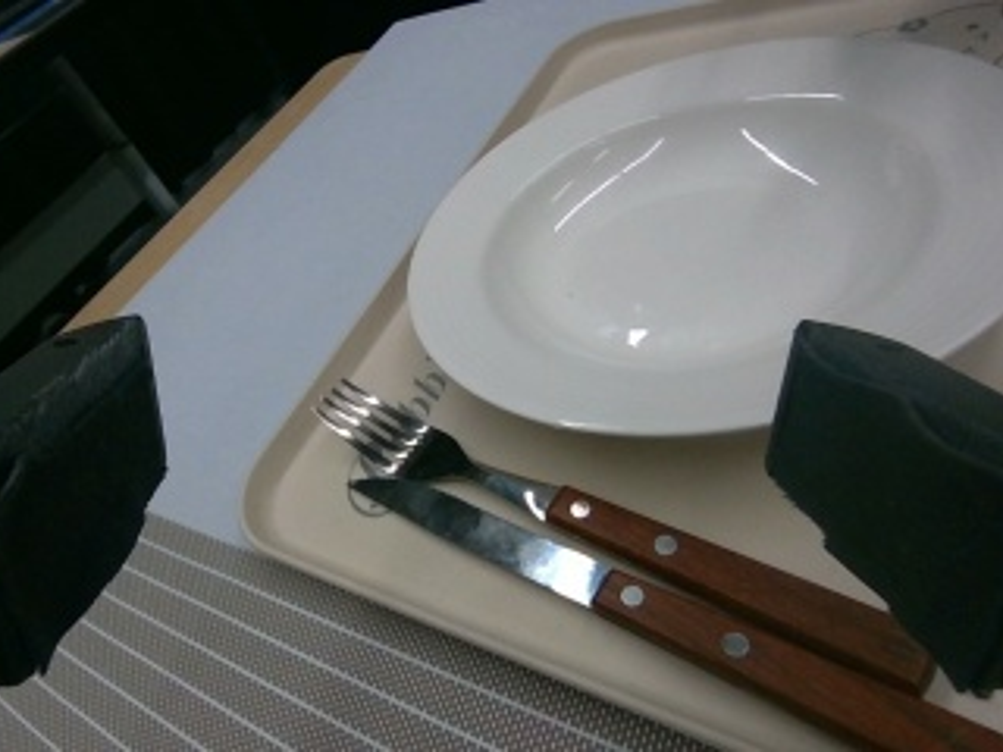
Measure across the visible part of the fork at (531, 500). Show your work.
Real size ≈ 21.9 cm
Opposite edges: (315, 407), (931, 673)
Size in pixels = sqrt((931 - 315)^2 + (673 - 407)^2) = 671 px
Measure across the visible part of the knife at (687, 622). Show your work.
Real size ≈ 1.3 cm
Opposite edges: (675, 652), (696, 603)
Size in pixels = sqrt((696 - 675)^2 + (652 - 603)^2) = 53 px
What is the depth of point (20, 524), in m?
0.063
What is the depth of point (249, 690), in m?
0.222
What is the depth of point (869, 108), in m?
0.247
